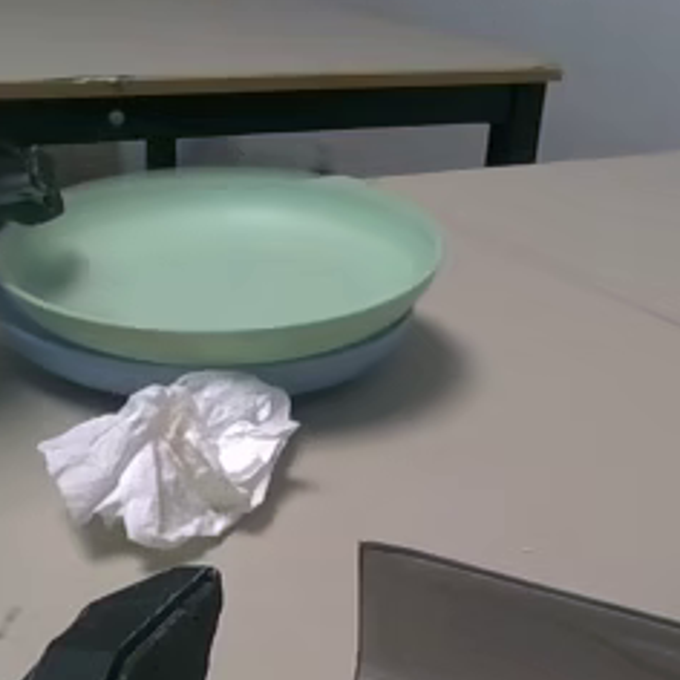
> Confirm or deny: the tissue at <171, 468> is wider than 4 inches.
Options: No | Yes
No
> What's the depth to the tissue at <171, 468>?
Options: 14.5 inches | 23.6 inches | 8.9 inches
14.5 inches
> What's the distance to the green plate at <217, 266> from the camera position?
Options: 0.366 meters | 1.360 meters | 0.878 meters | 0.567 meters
0.567 meters
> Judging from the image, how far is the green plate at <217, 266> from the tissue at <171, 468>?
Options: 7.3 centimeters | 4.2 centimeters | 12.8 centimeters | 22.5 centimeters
22.5 centimeters
